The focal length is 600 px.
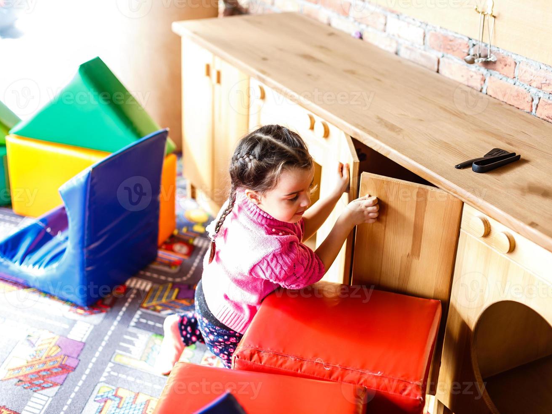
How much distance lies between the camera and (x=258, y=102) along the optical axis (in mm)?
1960

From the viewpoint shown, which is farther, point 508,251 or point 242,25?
point 242,25

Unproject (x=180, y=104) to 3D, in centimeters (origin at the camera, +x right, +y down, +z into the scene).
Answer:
(-47, -50, 297)

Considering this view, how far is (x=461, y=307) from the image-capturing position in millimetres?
1400

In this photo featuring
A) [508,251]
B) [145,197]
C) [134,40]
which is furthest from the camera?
[134,40]

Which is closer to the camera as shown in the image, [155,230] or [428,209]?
[428,209]

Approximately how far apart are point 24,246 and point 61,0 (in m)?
1.24

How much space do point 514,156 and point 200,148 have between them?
137cm

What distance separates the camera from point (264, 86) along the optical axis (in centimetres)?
190

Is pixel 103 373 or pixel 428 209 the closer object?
pixel 428 209

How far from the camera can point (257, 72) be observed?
1.85 metres

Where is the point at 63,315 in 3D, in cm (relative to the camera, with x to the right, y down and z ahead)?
(-68, 35, 194)

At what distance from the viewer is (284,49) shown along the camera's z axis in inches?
81.0

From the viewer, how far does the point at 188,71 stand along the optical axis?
93.1 inches

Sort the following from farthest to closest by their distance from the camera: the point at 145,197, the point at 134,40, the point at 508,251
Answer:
the point at 134,40
the point at 145,197
the point at 508,251

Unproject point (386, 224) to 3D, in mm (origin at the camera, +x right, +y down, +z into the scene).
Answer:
(260, 41, 1425)

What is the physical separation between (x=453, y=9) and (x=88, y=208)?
1226 millimetres

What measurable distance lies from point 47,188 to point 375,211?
1.42 m

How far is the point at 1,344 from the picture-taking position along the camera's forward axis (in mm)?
1800

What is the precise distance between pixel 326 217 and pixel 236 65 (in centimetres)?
68

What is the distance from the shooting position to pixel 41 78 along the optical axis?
9.12 ft

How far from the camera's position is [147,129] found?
7.17 feet

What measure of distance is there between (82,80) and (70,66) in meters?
0.84
